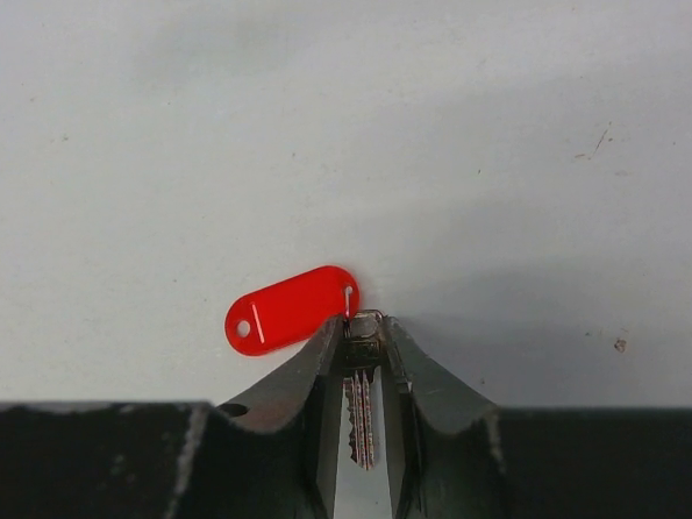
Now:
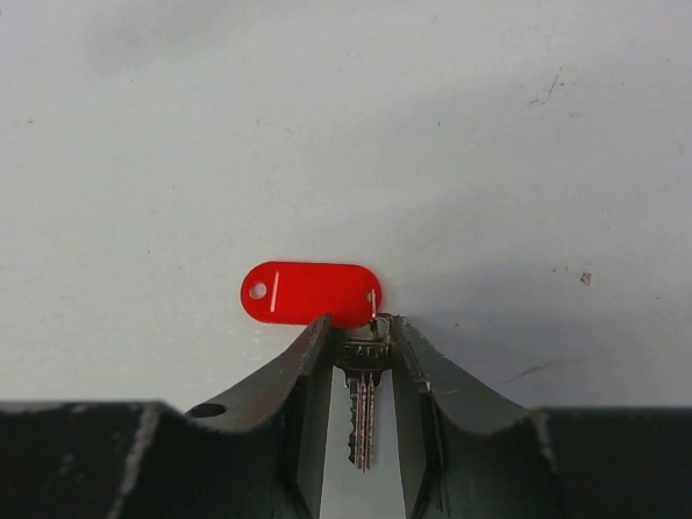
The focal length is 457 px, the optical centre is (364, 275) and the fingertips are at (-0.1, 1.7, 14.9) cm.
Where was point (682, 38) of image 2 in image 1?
out of view
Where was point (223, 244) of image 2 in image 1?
[250, 278]
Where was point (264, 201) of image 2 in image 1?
[293, 236]
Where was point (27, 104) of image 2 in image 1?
[63, 120]
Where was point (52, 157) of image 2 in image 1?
[85, 176]
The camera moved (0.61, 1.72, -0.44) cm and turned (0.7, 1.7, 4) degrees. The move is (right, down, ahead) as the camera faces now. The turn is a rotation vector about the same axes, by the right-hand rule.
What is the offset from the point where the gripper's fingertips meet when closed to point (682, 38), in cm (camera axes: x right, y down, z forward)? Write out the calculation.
Same point in image 1: out of view, so can't triangulate
Depth: about 16.0 cm
Right of the camera: about 11.3 cm
Down from the camera: about -8.4 cm
From the fingertips = (right, down, depth) - fingertips = (11.3, -8.4, 16.0) - (-0.1, 1.7, 14.9) = (11.4, -10.1, 1.1) cm
Between the fingers? no
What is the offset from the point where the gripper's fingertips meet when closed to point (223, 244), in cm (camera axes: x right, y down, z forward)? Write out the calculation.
Same point in image 1: (250, 278)
Lens distortion: small
Without the rotation = (250, 278) rotated by (-0.7, -1.7, -4) degrees = (236, 292)
Shift in y = 292 - 244 = 48 px
Pixels from centre = 292 - 275 = 17 px
Depth = (focal length * move down - pixels from centre * move ahead) / shift = (457 * 1.72 - 17 * (-0.44)) / 48 = (786.04 - (-7.48)) / 48 = 793.52 / 48 = 16.5 cm
Right of the camera = (x - centre x) * depth / focal length = (223 - 364) * 16.5 / 457 = -5.1 cm
Down from the camera = (y - centre y) * depth / focal length = (244 - 275) * 16.5 / 457 = -1.1 cm
From the fingertips = (right, down, depth) - fingertips = (-5.1, -1.1, 16.5) - (-0.1, 1.7, 14.9) = (-5.0, -2.8, 1.6) cm
Between the fingers? no
